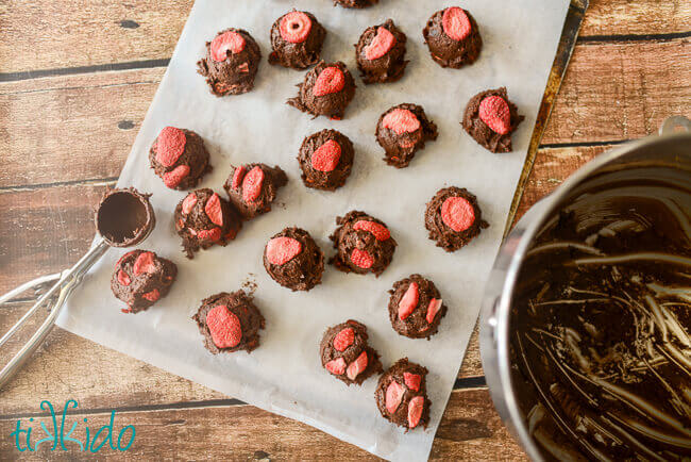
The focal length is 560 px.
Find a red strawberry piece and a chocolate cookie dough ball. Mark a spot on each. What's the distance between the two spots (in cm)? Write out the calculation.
Red strawberry piece: pixel (223, 327), depth ≈ 34.0 cm
Chocolate cookie dough ball: pixel (230, 323), depth ≈ 34.0 cm
Offset in the image plane ≈ 0.5 cm
Depth offset = 34.0 - 34.0 = 0.0 cm
Distance = √(offset in the image plane² + depth offset²) = √(0.5² + 0.0²) = 0.5 cm
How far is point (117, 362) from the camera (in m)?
0.37
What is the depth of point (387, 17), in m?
0.36
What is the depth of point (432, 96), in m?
0.36
